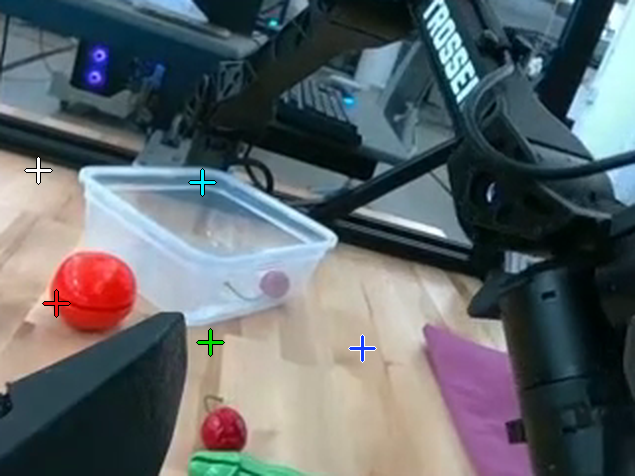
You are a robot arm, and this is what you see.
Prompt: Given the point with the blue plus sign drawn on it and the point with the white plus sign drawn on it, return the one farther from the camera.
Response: the point with the white plus sign drawn on it

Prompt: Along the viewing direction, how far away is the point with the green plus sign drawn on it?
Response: 19.3 in

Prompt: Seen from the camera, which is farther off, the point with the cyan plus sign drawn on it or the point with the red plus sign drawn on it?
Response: the point with the cyan plus sign drawn on it

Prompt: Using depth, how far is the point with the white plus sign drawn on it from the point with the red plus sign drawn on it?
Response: 12.9 in

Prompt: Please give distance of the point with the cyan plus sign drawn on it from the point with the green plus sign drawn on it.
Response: 8.6 in

